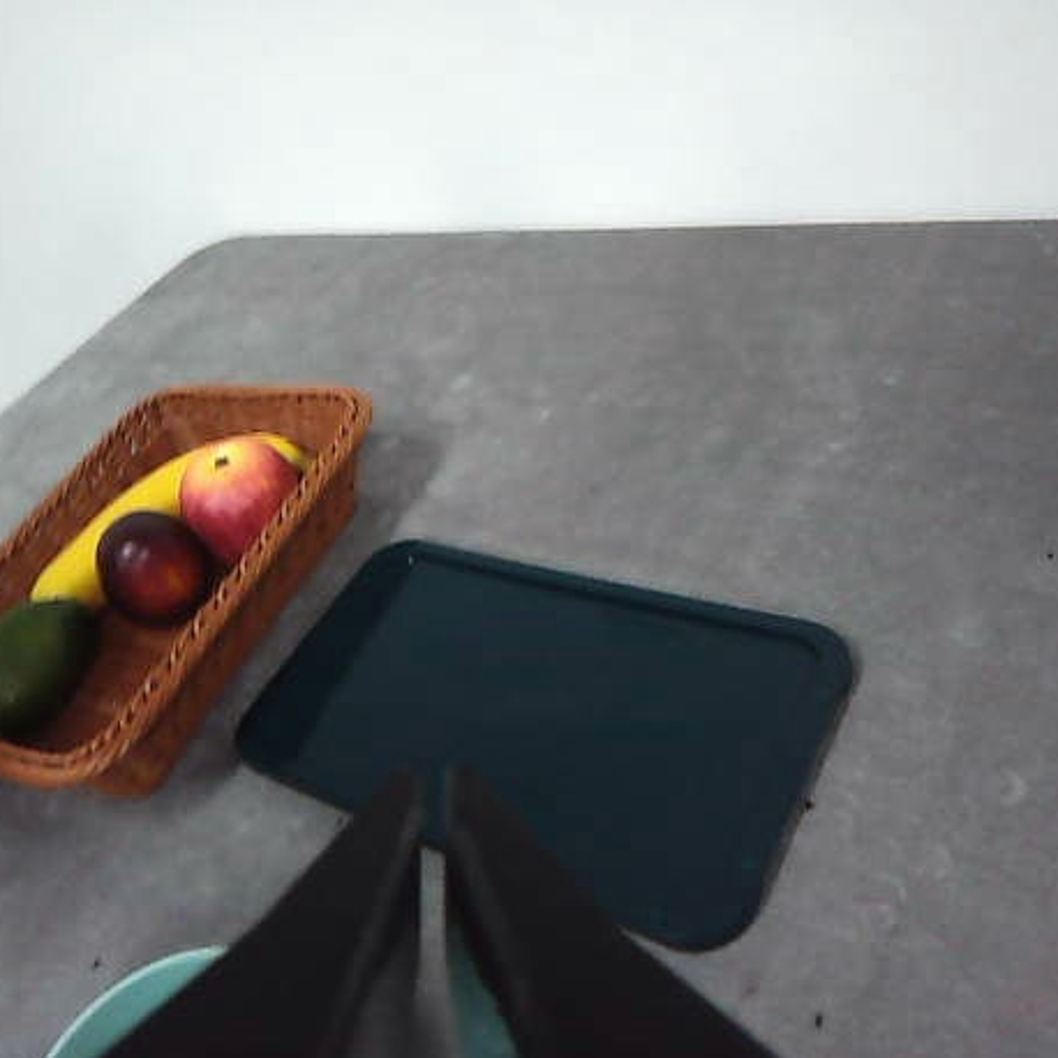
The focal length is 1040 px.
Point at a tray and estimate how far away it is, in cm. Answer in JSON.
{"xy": [597, 717], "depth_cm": 48.1}
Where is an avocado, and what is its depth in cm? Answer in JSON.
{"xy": [26, 661], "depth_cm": 56.1}
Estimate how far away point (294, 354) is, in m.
0.837
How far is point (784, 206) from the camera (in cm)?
75.6
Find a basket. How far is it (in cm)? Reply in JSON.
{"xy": [292, 541], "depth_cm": 59.1}
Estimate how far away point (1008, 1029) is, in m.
0.343
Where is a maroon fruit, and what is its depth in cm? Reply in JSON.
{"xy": [155, 562], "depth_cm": 58.4}
